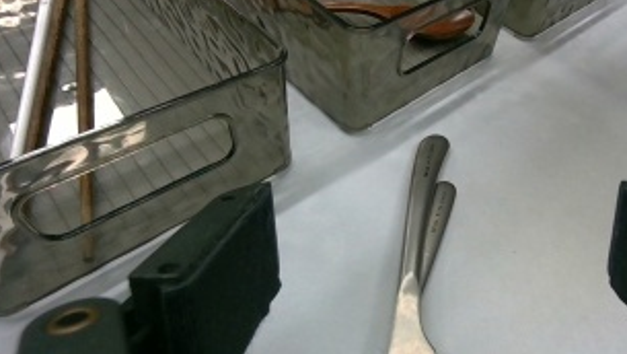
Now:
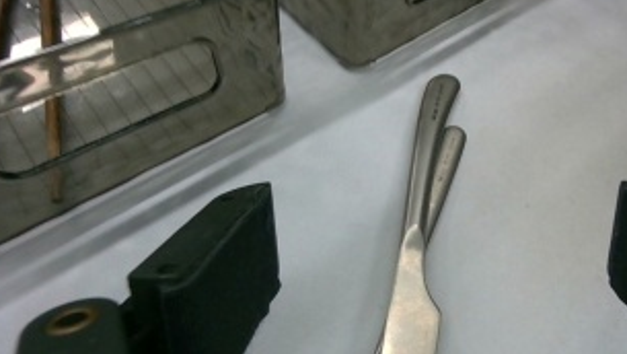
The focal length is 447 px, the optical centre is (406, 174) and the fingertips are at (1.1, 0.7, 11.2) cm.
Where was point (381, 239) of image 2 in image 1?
[380, 286]
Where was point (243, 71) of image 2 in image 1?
[255, 139]
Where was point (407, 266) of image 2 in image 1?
[404, 311]
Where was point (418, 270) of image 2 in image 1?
[414, 314]
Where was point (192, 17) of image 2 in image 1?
[213, 98]
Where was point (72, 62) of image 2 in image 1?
[108, 141]
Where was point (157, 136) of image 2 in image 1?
[177, 200]
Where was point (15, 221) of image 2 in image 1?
[50, 279]
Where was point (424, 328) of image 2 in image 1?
out of view
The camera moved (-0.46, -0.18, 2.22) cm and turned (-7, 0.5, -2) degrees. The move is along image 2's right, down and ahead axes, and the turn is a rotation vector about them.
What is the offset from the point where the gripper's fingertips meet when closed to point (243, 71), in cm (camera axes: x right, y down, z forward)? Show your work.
Same point in image 1: (255, 139)
Lens distortion: small
With the camera's turn undone = (255, 139) rotated by (7, -0.5, 2) degrees = (250, 78)
Disparity in x = 250 - 243 = 7 px, too small to triangulate
Estimated depth ≈ 19.5 cm
Right of the camera = (x - centre x) · depth / focal length = (243 - 406) · 19.5 / 447 = -7.1 cm
Down from the camera = (y - centre y) · depth / focal length = (71 - 174) · 19.5 / 447 = -4.5 cm
Offset = (right, down, depth) - fingertips = (-7.1, -4.5, 19.5) - (1.1, 0.7, 11.2) = (-8.2, -5.2, 8.3) cm
Between the fingers? no
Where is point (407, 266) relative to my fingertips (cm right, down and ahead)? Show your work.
Same point in image 1: (404, 311)
Lens distortion: small
With the camera's turn undone = (404, 311) rotated by (7, -0.5, 2) degrees = (397, 253)
Disparity in y = 253 - 266 = -13 px
Pixels from centre = 253 - 174 = 79 px
Depth = (focal length · move down - pixels from centre · move ahead) / disparity = (447 · (-0.18) - 79 · 2.22) / (-13) = (-80.46 - 175.38) / (-13) = -255.84 / (-13) = 19.7 cm
Right of the camera = (x - centre x) · depth / focal length = (407 - 406) · 19.7 / 447 = 0.0 cm
Down from the camera = (y - centre y) · depth / focal length = (266 - 174) · 19.7 / 447 = 4.1 cm
Offset = (right, down, depth) - fingertips = (0.0, 4.1, 19.7) - (1.1, 0.7, 11.2) = (-1.1, 3.4, 8.5) cm
Between the fingers? no
